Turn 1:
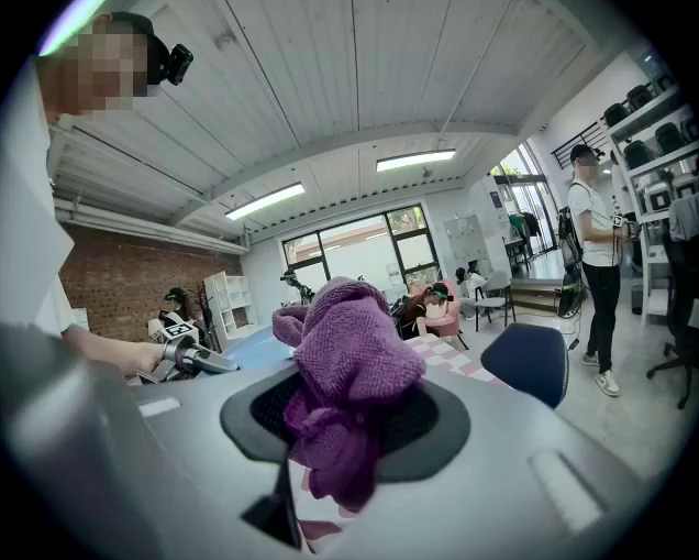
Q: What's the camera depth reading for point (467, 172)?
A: 315 centimeters
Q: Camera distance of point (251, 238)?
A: 376 centimeters
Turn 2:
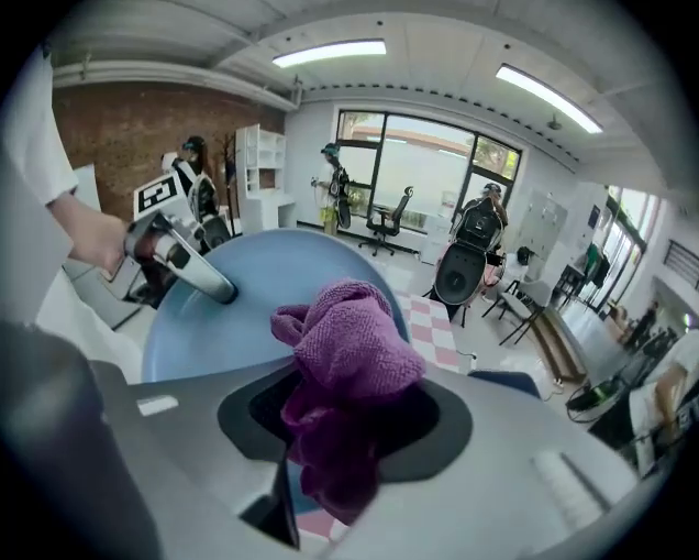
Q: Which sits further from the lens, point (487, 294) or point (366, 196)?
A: point (366, 196)
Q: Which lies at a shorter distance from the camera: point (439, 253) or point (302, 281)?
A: point (302, 281)
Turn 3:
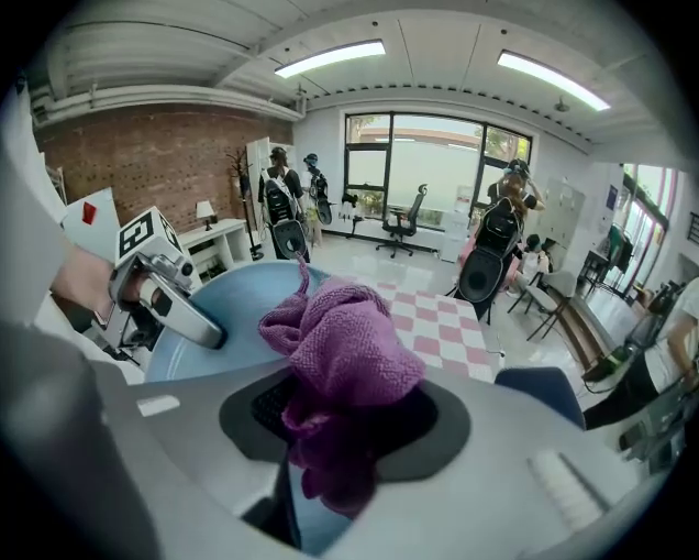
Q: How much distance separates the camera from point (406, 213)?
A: 276 centimeters
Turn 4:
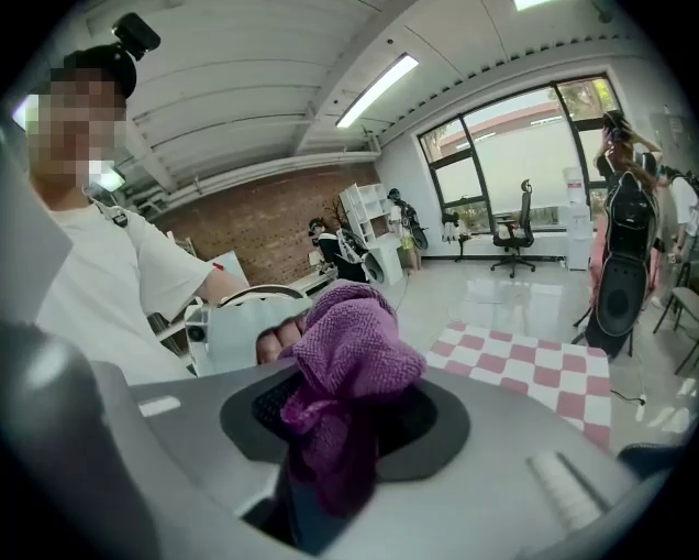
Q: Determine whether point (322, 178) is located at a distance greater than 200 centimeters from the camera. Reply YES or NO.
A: YES
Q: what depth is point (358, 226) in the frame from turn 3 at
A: 351 centimeters
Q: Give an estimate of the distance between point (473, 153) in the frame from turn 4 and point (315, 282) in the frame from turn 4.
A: 352 centimeters
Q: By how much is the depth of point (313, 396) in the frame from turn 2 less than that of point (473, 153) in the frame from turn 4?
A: 204 centimeters
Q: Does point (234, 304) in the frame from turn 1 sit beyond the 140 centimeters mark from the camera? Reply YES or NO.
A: YES
